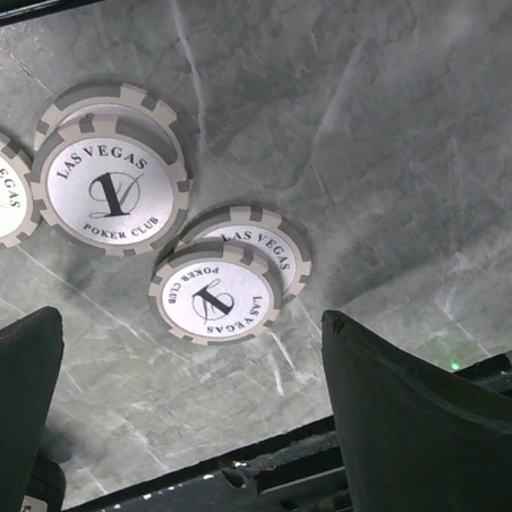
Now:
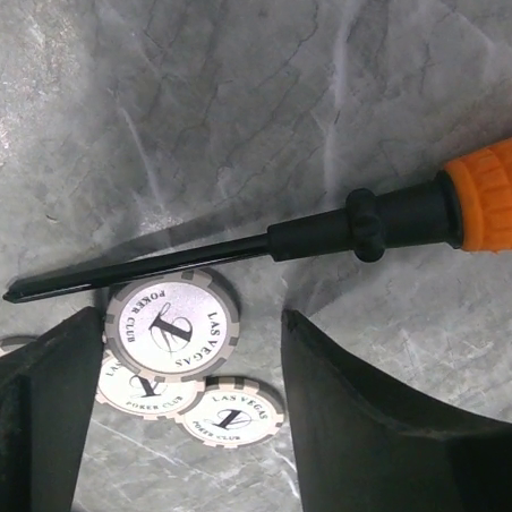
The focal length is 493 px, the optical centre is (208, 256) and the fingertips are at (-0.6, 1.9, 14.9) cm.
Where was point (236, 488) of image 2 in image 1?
[210, 378]
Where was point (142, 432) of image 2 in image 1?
[102, 286]
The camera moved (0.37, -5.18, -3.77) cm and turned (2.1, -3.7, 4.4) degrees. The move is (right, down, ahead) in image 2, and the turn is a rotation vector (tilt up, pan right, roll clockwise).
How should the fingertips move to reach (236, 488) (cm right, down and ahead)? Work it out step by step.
Same point in image 1: (210, 378)
Lens distortion: small
Without the rotation = (210, 378) rotated by (-2.1, 3.7, -4.4) degrees = (252, 396)
Parallax in y = 396 − 488 = -92 px
Pixels from centre = 396 − 256 = 140 px
Depth = (focal length × move down − pixels from centre × move ahead) / parallax = (493 × (-5.18) − 140 × (-3.77)) / (-92) = (-2553.74 − (-527.8)) / (-92) = -2025.94 / (-92) = 22.0 cm
Right of the camera ≈ 1.3 cm
Down from the camera ≈ 10.5 cm
From the fingertips = (right, down, depth) − fingertips = (1.3, 10.5, 22.0) − (-0.6, 1.9, 14.9) = (1.9, 8.6, 7.1) cm
If I closed now, would that point be between the fingertips? no
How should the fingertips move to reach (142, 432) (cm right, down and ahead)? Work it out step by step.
Same point in image 1: (102, 286)
Lens distortion: small
Without the rotation = (102, 286) rotated by (-2.1, 3.7, -4.4) degrees = (138, 310)
Parallax in y = 310 − 432 = -122 px
Pixels from centre = 310 − 256 = 54 px
Depth = (focal length × move down − pixels from centre × move ahead) / parallax = (493 × (-5.18) − 54 × (-3.77)) / (-122) = (-2553.74 − (-203.58)) / (-122) = -2350.16 / (-122) = 19.3 cm
Right of the camera = (x − centre x) × depth / focal length = (142 − 208) × 19.3 / 493 = -2.6 cm
Down from the camera = (y − centre y) × depth / focal length = (432 − 256) × 19.3 / 493 = 6.9 cm
From the fingertips = (right, down, depth) − fingertips = (-2.6, 6.9, 19.3) − (-0.6, 1.9, 14.9) = (-2.0, 5.0, 4.4) cm
If I closed now, would that point be between the fingertips? no
